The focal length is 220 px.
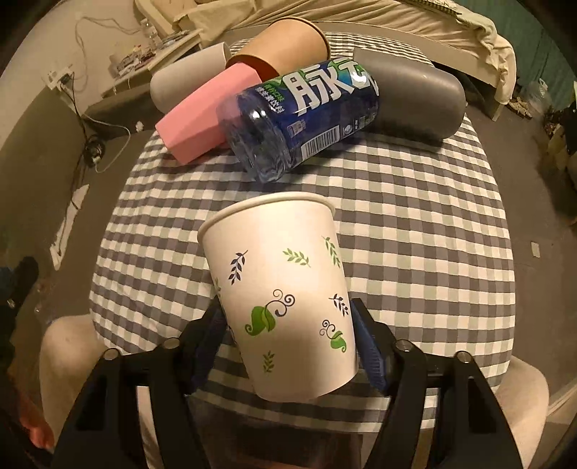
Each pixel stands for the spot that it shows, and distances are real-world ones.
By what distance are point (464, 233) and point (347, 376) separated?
137 mm

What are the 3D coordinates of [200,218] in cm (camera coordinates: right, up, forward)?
(-6.9, 1.9, 16.6)

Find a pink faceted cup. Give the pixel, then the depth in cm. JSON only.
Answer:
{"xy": [202, 119], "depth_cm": 15.0}

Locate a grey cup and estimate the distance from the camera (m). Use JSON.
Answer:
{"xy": [415, 97], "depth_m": 0.125}

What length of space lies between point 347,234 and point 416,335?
8.2 centimetres

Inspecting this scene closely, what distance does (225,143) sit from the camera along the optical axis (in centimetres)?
19.2

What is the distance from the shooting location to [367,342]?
0.082 meters

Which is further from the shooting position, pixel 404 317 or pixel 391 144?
pixel 391 144

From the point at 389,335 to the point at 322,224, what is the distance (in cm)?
5.5

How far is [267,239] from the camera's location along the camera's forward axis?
8.1cm

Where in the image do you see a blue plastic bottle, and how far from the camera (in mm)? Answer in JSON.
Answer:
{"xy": [303, 115], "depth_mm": 116}

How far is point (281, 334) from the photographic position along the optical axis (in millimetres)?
76

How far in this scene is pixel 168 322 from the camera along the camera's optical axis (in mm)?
139

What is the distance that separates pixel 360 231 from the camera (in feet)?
0.476

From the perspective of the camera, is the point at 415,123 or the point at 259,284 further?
the point at 415,123

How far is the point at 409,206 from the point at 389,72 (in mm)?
107

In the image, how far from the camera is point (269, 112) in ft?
0.366

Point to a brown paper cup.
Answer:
(285, 43)

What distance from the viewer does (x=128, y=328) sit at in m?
0.141

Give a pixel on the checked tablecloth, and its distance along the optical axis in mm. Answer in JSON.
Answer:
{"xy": [415, 231], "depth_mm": 139}

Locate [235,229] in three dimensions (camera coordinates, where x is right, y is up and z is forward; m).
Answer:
(-0.020, 0.005, 0.083)

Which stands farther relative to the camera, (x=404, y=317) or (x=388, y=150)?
(x=388, y=150)
